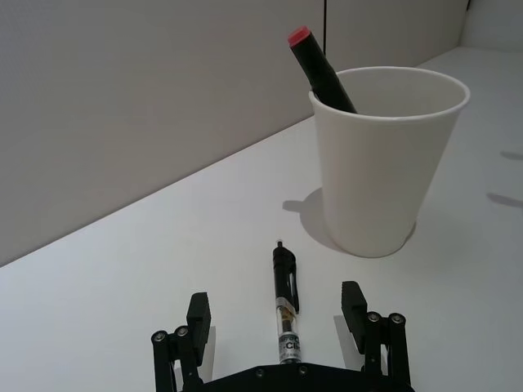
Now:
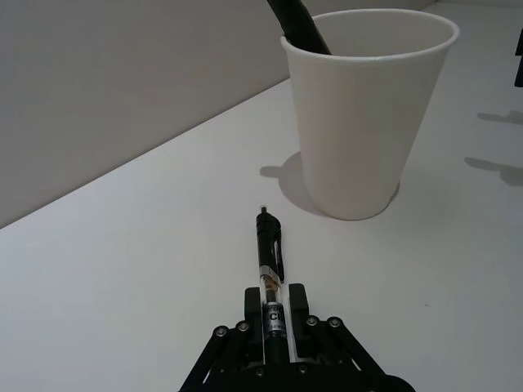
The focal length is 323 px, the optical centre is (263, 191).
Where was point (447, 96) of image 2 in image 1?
[466, 139]
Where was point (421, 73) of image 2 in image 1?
[434, 131]
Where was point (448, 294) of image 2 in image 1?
[460, 337]
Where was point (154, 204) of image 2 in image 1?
[182, 231]
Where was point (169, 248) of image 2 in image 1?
[195, 274]
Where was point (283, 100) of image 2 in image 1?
[306, 136]
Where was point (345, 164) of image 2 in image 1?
[363, 206]
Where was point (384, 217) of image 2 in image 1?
[400, 256]
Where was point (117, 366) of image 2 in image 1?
[144, 383]
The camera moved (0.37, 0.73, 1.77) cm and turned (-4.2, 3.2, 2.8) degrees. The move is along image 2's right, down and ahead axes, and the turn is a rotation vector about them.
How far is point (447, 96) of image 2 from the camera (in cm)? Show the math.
Same point in image 1: (466, 139)
Lens distortion: small
Without the rotation = (466, 139) rotated by (4.2, -3.2, -2.8) degrees = (441, 107)
Parallax in y = 107 - 96 = 11 px
Pixels from centre = 107 - 191 = -84 px
Depth = (focal length * move down - pixels from centre * move ahead) / parallax = (323 * 0.73 - (-84) * 1.77) / 11 = (235.79 - (-148.68)) / 11 = 384.47 / 11 = 35.0 cm
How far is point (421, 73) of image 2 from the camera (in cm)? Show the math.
Same point in image 1: (434, 131)
Lens distortion: small
Without the rotation = (434, 131) rotated by (4.2, -3.2, -2.8) degrees = (411, 100)
Parallax in y = 100 - 73 = 27 px
Pixels from centre = 100 - 191 = -91 px
Depth = (focal length * move down - pixels from centre * move ahead) / parallax = (323 * 0.73 - (-91) * 1.77) / 27 = (235.79 - (-161.07)) / 27 = 396.86 / 27 = 14.7 cm
